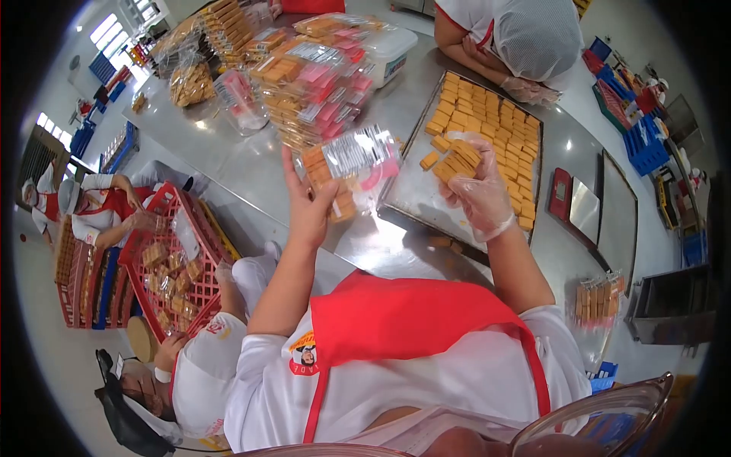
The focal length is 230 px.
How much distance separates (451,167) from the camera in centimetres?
25.6

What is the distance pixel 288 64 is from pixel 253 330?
41.9 cm

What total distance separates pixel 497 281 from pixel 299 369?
28.7 centimetres

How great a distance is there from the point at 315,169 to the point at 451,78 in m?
0.463

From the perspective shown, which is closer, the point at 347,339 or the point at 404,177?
the point at 347,339

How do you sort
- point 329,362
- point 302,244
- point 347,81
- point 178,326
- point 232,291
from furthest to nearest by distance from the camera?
point 178,326 → point 232,291 → point 347,81 → point 302,244 → point 329,362

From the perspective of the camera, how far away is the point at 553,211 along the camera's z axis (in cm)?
43.4

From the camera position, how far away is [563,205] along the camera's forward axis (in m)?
0.429

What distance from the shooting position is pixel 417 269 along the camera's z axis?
1.373 feet

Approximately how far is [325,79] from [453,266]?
39.4 centimetres

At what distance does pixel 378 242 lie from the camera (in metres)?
0.438

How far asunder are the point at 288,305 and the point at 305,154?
0.696 ft

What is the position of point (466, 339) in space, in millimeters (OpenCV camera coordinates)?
(98, 110, 204)

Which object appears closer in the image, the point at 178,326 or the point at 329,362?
the point at 329,362

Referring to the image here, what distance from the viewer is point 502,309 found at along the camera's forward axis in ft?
0.750

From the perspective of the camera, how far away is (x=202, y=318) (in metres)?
0.736

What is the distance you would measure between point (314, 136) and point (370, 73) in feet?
0.646

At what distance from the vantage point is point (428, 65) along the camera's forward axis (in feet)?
1.734

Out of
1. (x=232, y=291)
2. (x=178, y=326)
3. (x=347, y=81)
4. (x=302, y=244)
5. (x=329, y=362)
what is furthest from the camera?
(x=178, y=326)

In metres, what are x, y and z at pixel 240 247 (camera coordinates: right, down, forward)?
(-0.746, 0.099, 1.193)

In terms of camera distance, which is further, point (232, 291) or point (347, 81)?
point (232, 291)

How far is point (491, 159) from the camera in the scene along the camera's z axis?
0.817 ft

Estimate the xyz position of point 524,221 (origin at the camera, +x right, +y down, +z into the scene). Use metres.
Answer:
(0.315, -0.019, 0.402)
